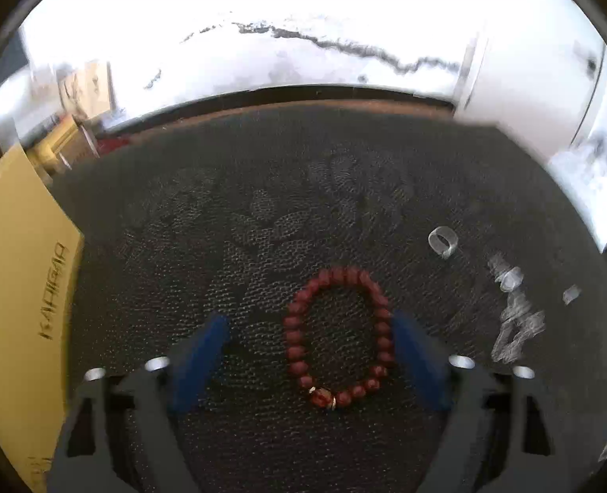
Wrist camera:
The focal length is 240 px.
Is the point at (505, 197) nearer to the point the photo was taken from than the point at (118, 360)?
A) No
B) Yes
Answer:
A)
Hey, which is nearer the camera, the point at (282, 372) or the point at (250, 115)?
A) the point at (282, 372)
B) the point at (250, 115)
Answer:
A)
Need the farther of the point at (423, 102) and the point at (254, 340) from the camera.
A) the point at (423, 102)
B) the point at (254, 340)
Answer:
A)
